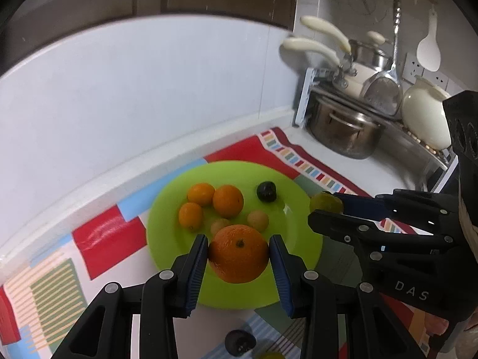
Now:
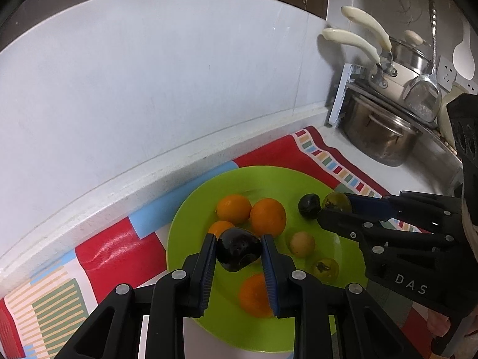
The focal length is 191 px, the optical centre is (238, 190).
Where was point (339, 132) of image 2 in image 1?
[306, 131]
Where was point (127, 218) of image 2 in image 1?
[116, 205]
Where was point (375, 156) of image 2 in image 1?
[339, 151]
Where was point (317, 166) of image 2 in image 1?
[279, 161]
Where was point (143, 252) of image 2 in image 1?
[128, 232]
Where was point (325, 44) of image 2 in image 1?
[288, 53]
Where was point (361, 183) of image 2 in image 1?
[322, 174]
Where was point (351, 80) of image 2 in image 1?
[315, 83]
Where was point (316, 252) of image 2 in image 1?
[272, 230]
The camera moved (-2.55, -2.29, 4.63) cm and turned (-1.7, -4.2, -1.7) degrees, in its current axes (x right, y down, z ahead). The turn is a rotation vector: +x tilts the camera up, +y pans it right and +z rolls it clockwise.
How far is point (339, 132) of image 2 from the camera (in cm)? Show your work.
In image 1: (306, 131)
Lens distortion: too large to triangulate
Estimated depth ~ 39.2 cm
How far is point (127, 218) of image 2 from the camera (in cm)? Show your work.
In image 1: (116, 205)
Lens distortion: too large to triangulate
Estimated depth ~ 19.2 cm
